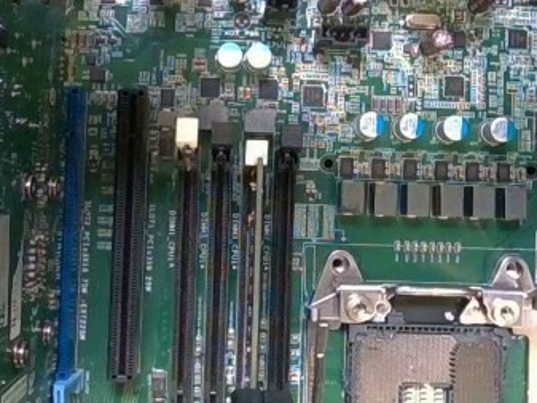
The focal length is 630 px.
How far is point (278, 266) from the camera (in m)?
0.20
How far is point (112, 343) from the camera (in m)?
0.20
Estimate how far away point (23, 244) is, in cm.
15.5
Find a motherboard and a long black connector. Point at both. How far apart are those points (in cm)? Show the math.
Motherboard: at (137, 193), depth ≈ 19.9 cm
Long black connector: at (134, 104), depth ≈ 19.9 cm
Offset in the image plane ≈ 2.8 cm
Depth offset = 19.9 − 19.9 = 0.0 cm
Total distance = √(offset in the image plane² + depth offset²) = √(2.8² + 0.0²) = 2.8 cm
